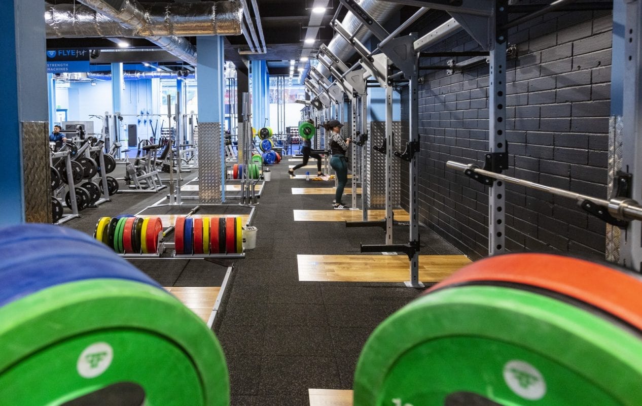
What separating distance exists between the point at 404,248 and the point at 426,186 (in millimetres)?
2647

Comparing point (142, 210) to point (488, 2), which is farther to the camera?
point (142, 210)

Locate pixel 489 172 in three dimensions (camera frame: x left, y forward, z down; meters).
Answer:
(-0.84, 2.56, -0.15)

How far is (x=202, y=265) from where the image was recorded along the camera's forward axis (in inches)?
196

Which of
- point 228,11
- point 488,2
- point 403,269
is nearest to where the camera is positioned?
point 488,2

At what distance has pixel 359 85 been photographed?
22.8 ft

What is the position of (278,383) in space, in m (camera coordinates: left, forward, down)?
(0.22, 2.65, 0.93)

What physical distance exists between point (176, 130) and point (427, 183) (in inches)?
148

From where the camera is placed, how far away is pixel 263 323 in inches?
138

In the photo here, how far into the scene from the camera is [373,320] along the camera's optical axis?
355cm

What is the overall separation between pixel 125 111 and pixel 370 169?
598 inches

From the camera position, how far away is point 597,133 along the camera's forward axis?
2.97 metres

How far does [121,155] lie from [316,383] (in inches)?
837

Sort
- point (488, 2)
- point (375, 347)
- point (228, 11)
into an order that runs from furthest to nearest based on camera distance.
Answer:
point (228, 11) → point (488, 2) → point (375, 347)

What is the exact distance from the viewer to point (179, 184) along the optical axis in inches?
333

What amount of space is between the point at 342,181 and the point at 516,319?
7.25m

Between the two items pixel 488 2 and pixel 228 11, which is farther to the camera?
pixel 228 11

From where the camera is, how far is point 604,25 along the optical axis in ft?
9.36

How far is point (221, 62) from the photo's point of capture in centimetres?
895

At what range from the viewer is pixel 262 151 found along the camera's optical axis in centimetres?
1719

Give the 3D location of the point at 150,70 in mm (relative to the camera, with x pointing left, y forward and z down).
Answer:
(7610, 23000, -5931)

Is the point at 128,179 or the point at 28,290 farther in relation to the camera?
the point at 128,179

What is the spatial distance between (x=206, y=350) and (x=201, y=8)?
709 cm
